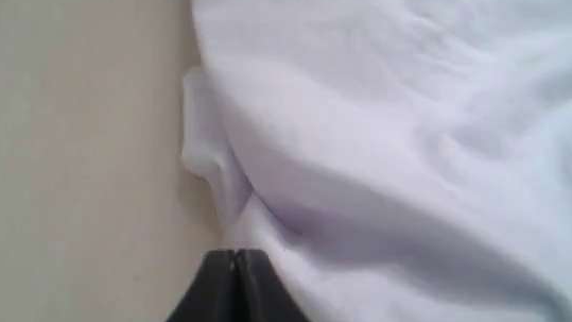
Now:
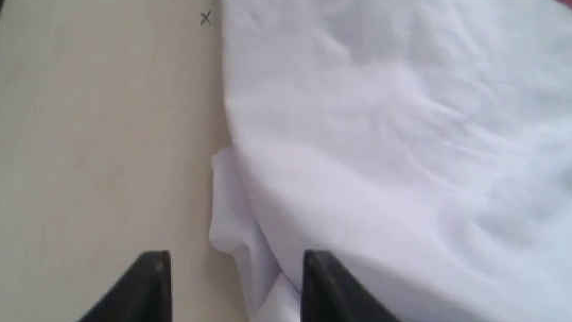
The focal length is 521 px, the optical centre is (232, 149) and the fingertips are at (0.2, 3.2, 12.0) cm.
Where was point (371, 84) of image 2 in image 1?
out of view
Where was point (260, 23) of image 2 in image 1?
out of view
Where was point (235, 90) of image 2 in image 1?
[203, 3]
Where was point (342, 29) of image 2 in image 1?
out of view
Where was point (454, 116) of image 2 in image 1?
[432, 28]
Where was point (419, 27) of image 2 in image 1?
out of view
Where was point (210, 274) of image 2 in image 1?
[184, 192]
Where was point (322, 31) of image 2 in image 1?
out of view
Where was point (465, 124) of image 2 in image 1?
[443, 37]
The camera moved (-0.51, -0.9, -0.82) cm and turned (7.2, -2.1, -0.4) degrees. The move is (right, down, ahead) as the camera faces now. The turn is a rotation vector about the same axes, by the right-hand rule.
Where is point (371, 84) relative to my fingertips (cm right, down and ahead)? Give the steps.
In image 1: out of view, so can't triangulate
Depth ≈ 28.0 cm
Right of the camera = (x - centre x) * depth / focal length = (371 - 232) * 28.0 / 521 = 7.5 cm
Down from the camera = (y - centre y) * depth / focal length = (84 - 149) * 28.0 / 521 = -3.5 cm
From the fingertips = (right, down, depth) - fingertips = (7.5, -3.5, 28.0) - (0.2, 3.2, 12.0) = (7.3, -6.7, 16.0) cm
Between the fingers? no
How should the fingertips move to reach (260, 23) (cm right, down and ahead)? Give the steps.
In image 1: out of view, so can't triangulate
Depth ≈ 30.5 cm
Right of the camera = (x - centre x) * depth / focal length = (260 - 232) * 30.5 / 521 = 1.6 cm
Down from the camera = (y - centre y) * depth / focal length = (23 - 149) * 30.5 / 521 = -7.4 cm
From the fingertips = (right, down, depth) - fingertips = (1.6, -7.4, 30.5) - (0.2, 3.2, 12.0) = (1.4, -10.6, 18.5) cm
Between the fingers? no
